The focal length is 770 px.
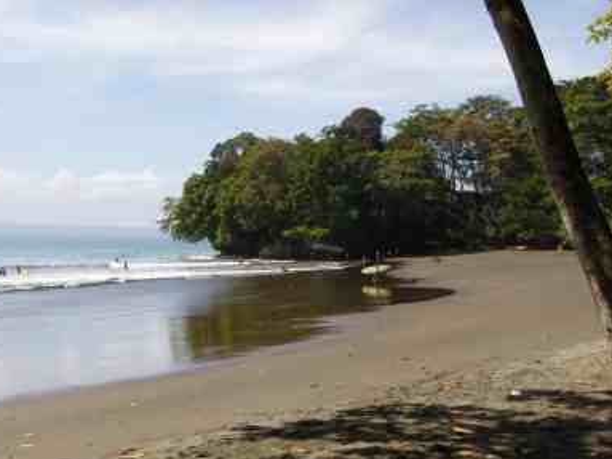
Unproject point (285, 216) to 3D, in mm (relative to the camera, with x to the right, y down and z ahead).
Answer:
(-1698, -1030, 61592)

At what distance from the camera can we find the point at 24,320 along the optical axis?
77.9 feet

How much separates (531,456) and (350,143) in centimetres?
5901

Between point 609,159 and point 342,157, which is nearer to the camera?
point 609,159

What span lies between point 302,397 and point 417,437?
143 inches

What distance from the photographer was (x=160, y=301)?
2974 centimetres

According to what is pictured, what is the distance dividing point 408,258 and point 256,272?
37.0 ft

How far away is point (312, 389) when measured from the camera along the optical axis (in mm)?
10947

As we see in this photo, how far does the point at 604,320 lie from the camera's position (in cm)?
411

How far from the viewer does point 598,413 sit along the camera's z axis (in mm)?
7408

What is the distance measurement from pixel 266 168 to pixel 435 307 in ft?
133

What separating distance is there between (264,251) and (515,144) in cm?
2201

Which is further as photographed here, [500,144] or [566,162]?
[500,144]

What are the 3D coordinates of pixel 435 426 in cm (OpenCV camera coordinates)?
(115, 176, 722)

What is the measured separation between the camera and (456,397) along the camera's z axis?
867cm

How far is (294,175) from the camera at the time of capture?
60694 millimetres

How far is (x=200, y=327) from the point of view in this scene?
2107 centimetres

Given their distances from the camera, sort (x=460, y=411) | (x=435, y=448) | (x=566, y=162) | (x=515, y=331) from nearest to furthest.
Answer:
(x=566, y=162)
(x=435, y=448)
(x=460, y=411)
(x=515, y=331)

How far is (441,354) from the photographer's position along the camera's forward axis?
13807 mm

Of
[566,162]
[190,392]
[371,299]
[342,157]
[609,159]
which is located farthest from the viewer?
[342,157]

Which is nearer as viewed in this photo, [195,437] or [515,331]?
[195,437]

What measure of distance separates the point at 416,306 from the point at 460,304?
133 centimetres

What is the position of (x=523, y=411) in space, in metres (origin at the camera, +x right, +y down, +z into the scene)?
(2.05, 1.72, 7.69)
